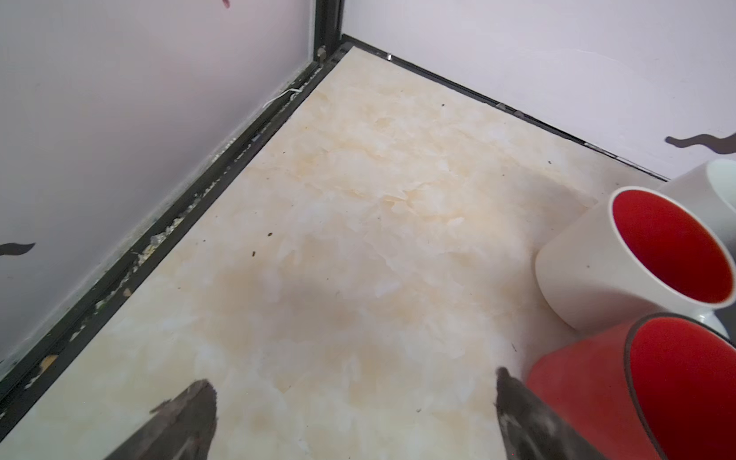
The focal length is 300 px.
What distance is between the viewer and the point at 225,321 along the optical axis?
0.20m

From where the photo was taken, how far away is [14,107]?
5.76 inches

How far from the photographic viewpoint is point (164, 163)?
0.25m

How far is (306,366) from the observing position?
194 millimetres

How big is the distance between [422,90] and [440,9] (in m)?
0.10

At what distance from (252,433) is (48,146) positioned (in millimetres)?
201

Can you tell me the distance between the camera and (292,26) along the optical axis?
0.35 m

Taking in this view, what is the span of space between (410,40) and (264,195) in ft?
1.00

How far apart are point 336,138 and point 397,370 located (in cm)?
21.1

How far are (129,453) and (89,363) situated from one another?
0.16 meters

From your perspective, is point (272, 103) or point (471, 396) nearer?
point (471, 396)

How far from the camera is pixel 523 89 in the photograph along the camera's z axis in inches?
16.11

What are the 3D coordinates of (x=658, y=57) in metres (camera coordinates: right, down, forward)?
(0.319, -0.179, 0.347)

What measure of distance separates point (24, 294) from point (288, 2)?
13.47 inches

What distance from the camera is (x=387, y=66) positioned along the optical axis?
38.9 cm

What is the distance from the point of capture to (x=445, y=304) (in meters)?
0.24

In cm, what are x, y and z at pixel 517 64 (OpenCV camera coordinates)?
(18.9, -19.8, 39.3)

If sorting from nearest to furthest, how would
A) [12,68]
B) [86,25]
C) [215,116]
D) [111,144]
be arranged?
[12,68]
[86,25]
[111,144]
[215,116]

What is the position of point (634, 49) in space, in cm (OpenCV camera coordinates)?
(29.5, -18.8, 34.9)

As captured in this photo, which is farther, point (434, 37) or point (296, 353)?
point (434, 37)

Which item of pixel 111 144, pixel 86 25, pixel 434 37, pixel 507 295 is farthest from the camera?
pixel 434 37

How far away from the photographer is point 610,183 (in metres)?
0.36

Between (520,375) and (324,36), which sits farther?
(324,36)
